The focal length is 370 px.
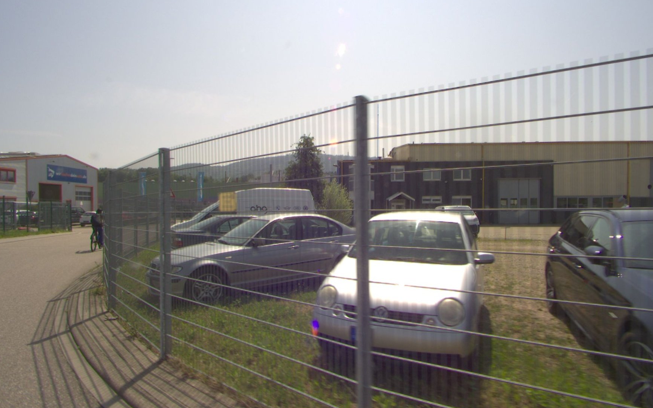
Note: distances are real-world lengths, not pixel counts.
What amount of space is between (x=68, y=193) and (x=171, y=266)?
61.3m

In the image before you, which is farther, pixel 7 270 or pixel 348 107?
pixel 7 270

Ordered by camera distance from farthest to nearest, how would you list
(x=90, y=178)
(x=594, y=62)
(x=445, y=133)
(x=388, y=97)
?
(x=90, y=178) → (x=388, y=97) → (x=445, y=133) → (x=594, y=62)

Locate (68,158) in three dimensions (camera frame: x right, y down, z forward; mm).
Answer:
(-37666, -6425, 53145)

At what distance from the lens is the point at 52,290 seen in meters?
7.12

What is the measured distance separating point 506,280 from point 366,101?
24.3 ft

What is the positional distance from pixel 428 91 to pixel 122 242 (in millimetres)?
4684

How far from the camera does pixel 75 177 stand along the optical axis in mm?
54496

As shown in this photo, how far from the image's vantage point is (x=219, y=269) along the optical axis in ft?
20.0

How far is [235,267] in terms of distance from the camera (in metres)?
5.94

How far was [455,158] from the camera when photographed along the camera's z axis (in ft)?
129

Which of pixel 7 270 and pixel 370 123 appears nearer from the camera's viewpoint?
pixel 370 123

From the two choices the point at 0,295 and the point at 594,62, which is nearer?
the point at 594,62

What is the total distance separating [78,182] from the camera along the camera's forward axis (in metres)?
55.2

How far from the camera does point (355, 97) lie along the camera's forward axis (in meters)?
2.04

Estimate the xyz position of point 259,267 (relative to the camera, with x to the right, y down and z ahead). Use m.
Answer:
(-1.13, 1.03, 6.16)

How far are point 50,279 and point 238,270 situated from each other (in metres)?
5.36

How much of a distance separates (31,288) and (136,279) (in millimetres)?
1910

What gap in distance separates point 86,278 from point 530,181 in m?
40.9

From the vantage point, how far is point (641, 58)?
1.50 m

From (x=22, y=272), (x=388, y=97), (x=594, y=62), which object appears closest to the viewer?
(x=594, y=62)

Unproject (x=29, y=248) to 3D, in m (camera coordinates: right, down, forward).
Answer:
(-11.40, 1.66, 13.88)

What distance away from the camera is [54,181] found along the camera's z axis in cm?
5049
